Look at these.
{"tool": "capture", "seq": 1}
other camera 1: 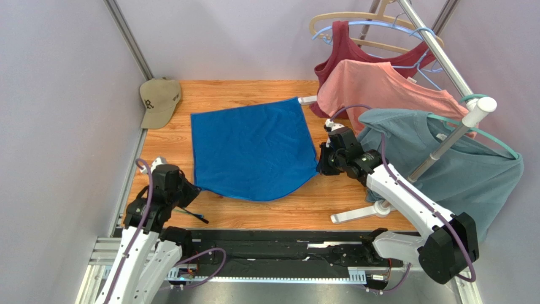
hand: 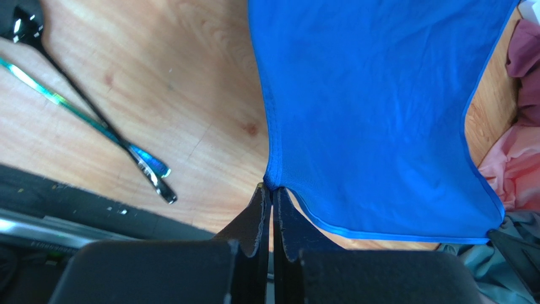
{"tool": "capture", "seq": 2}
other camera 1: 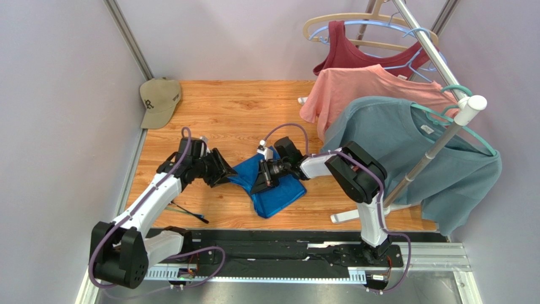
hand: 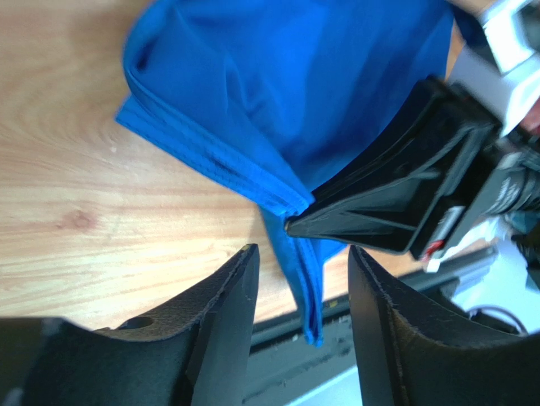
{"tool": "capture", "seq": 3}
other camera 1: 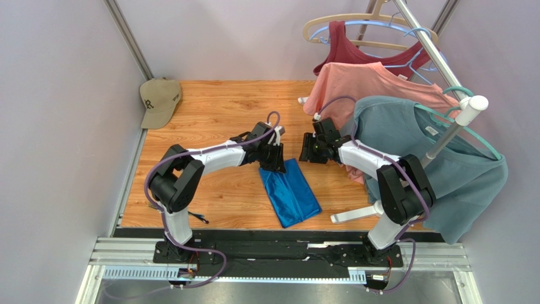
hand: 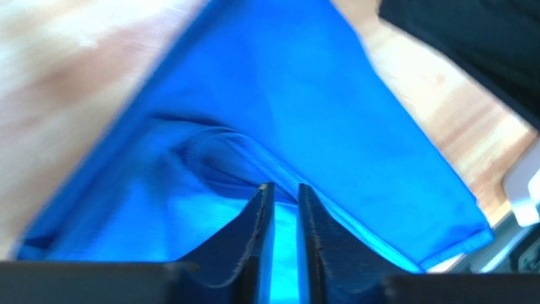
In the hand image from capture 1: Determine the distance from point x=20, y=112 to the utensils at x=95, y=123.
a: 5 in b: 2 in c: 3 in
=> b: 2 in
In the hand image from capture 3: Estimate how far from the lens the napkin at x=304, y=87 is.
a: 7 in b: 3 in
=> a: 7 in
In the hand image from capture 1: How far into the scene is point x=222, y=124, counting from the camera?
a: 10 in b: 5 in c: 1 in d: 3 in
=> a: 10 in
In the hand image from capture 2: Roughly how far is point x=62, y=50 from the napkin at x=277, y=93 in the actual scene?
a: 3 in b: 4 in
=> b: 4 in
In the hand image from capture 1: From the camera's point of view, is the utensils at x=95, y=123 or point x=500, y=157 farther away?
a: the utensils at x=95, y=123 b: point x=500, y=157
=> b: point x=500, y=157
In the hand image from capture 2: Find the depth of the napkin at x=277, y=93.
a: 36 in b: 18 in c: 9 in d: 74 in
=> c: 9 in
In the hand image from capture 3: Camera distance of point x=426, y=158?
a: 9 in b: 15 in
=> a: 9 in
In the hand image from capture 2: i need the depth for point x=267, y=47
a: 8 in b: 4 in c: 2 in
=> a: 8 in
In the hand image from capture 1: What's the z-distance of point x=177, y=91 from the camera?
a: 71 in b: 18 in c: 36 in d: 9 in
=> d: 9 in
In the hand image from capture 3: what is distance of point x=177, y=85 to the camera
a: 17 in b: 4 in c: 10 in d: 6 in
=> d: 6 in
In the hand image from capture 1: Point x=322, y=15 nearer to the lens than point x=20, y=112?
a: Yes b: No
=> b: No
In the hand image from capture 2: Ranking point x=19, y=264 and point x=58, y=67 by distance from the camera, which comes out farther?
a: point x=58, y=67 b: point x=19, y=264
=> b: point x=19, y=264
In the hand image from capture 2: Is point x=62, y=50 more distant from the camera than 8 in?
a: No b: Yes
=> a: No
